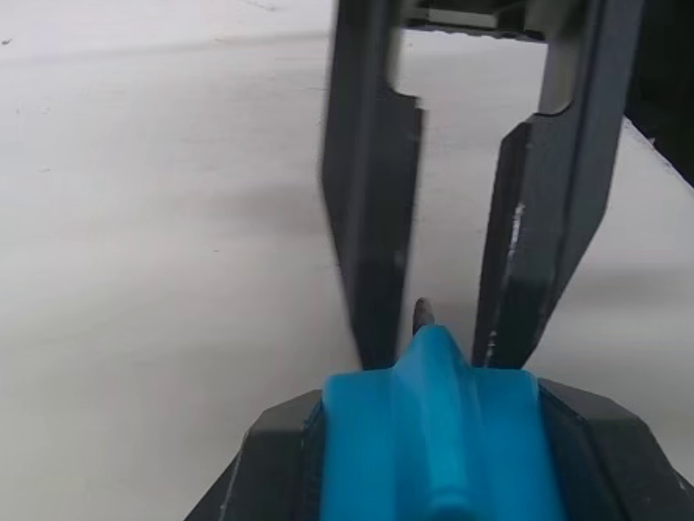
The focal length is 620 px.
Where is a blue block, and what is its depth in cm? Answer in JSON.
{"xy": [438, 493], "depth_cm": 6.7}
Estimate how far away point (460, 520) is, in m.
0.067
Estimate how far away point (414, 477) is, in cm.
7.2
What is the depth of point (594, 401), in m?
0.082
